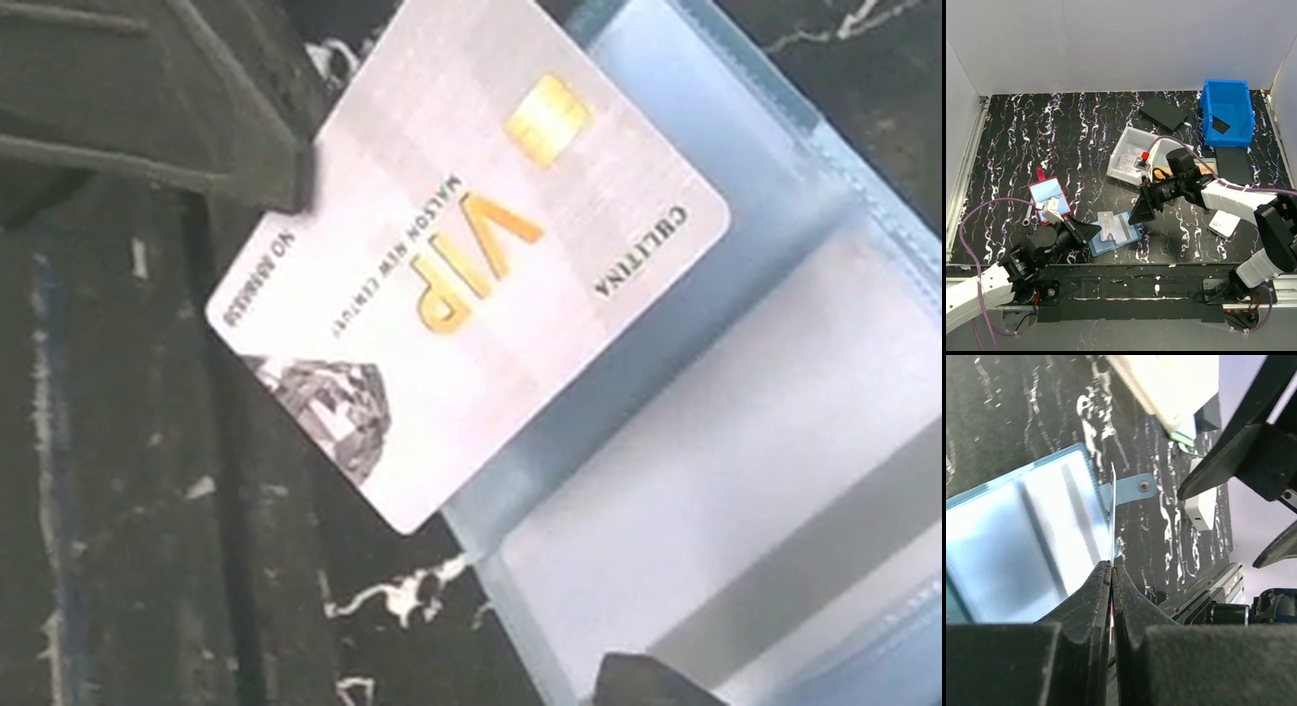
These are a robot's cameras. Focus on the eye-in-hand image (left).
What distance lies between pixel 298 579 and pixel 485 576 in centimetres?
6.5

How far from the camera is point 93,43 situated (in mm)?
212

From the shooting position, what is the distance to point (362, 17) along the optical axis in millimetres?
332

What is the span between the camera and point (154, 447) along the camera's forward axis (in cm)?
35.3

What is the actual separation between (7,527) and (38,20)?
0.692ft

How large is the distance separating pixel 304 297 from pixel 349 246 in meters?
0.012

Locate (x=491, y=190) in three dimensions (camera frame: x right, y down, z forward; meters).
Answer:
(0.002, -0.023, 0.199)

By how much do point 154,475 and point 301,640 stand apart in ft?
0.247

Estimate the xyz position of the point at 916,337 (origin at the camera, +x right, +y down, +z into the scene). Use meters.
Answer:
(0.068, -0.002, 0.214)

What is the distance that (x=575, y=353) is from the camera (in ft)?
0.644

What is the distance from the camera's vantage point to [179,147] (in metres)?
0.212

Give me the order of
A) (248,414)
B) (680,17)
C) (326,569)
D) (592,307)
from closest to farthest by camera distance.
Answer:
(592,307), (680,17), (326,569), (248,414)

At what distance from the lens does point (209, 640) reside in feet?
1.059

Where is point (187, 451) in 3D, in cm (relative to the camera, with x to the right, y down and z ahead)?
(-7.5, 2.6, 34.5)

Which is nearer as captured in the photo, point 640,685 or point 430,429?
point 640,685

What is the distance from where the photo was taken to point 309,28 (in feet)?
1.128

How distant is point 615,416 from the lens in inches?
9.64

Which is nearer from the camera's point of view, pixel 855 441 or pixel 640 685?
pixel 640 685

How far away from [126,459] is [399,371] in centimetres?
17.4

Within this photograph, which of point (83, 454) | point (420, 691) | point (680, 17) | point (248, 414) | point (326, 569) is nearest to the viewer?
point (680, 17)

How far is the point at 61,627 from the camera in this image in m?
0.354

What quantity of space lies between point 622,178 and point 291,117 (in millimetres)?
51

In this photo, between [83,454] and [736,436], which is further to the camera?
[83,454]
